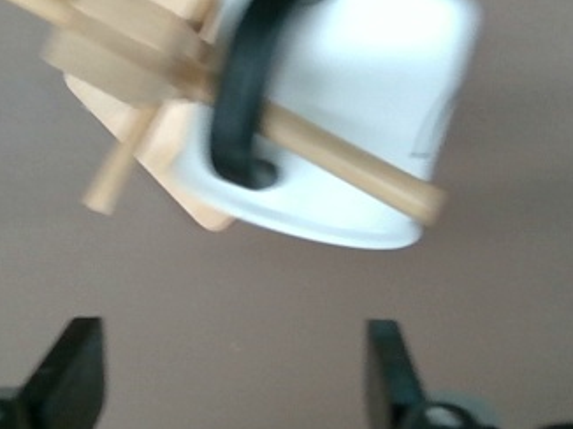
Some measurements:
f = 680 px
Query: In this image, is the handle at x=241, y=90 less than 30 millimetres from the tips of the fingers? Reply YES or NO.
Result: NO
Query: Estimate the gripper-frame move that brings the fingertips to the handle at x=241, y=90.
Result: right: 1 millimetre, then up: 68 millimetres, then forward: 17 millimetres
